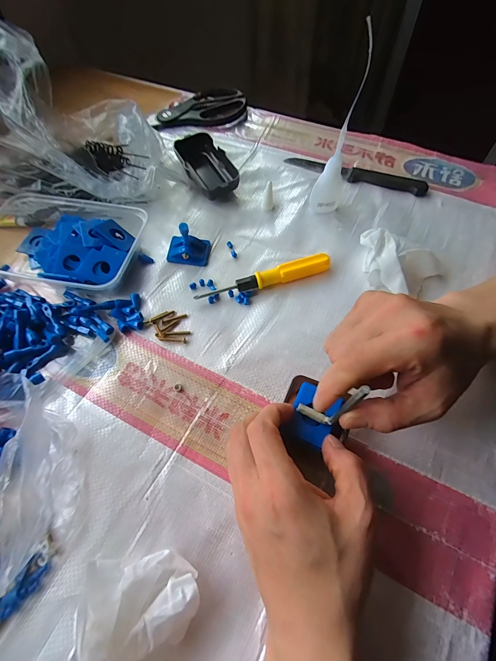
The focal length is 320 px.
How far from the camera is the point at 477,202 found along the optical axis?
384 mm

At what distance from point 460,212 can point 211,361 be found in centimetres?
34.5

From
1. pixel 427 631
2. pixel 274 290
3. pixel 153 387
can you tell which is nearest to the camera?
pixel 427 631

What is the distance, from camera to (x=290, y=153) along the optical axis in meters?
0.440

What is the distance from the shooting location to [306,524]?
0.584 feet

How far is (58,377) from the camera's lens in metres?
0.303

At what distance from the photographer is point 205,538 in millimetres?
234

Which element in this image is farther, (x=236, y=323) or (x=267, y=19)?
(x=267, y=19)

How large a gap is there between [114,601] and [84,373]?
181 mm

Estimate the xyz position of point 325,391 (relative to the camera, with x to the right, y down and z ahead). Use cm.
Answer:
(4.9, 3.9, 20.2)

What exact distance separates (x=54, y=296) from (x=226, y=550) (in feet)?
0.992

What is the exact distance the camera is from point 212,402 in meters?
0.282

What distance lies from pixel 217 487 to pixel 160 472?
0.156 ft

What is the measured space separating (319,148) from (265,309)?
27.1 cm

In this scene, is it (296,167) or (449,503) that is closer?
(449,503)

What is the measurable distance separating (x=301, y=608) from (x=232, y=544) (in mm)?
72

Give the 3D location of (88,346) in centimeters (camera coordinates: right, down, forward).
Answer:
(-15.8, 1.5, 31.7)

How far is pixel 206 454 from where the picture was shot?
0.865 feet

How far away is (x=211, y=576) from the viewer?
0.736 feet

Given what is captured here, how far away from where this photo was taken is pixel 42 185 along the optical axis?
0.361 m

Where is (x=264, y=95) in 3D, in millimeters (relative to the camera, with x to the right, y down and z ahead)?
(88, -1237, 1682)

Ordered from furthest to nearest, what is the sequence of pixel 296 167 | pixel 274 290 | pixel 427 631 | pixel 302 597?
pixel 296 167 → pixel 274 290 → pixel 427 631 → pixel 302 597

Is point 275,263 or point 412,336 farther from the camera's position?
point 275,263
